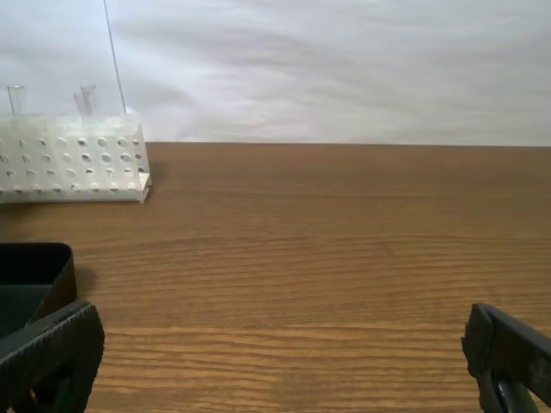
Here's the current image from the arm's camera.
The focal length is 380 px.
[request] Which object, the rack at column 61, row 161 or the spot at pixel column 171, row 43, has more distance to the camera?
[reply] the spot at pixel column 171, row 43
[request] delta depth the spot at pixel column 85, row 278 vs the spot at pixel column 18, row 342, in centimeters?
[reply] 27.7 centimetres
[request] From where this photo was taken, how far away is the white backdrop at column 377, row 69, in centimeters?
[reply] 57.1 centimetres
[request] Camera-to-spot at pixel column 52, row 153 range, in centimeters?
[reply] 41.8 centimetres
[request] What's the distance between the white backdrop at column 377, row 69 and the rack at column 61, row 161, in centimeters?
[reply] 45.0 centimetres
